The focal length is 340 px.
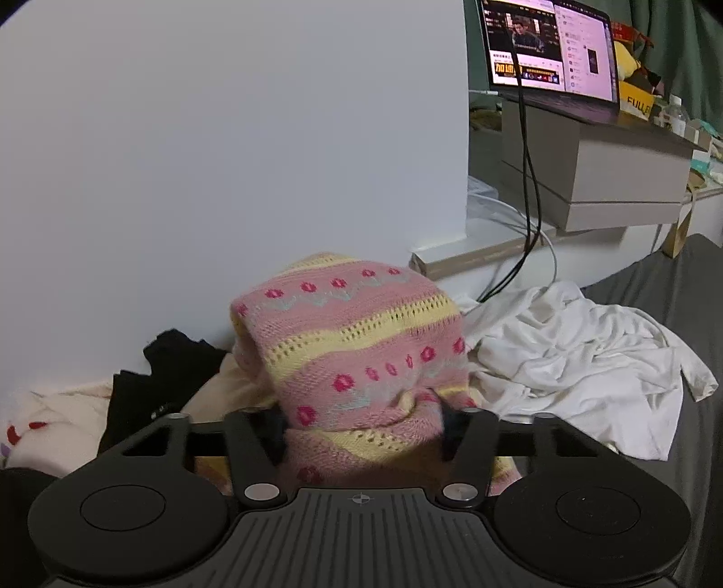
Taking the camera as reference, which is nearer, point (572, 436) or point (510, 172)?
point (572, 436)

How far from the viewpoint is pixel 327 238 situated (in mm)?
321

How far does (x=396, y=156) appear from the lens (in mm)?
295

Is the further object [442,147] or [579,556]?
[442,147]

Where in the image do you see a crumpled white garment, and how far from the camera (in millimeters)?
[579,362], 298 millimeters

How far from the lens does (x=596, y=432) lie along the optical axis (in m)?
0.25

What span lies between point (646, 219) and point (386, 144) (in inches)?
14.51

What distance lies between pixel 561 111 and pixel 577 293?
8.52 inches

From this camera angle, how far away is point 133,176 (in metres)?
0.23

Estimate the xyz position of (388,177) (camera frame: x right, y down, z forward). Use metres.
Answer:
(0.025, -0.130, 0.306)

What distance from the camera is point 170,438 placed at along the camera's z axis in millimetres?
82

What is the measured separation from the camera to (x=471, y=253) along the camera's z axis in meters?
0.35

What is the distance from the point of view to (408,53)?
232mm

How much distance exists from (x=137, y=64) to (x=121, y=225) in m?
0.14

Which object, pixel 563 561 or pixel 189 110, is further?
pixel 189 110

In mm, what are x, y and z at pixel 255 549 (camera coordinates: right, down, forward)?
(-18, 39, 47)

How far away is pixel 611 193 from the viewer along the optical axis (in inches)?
12.40

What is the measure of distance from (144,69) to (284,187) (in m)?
0.17
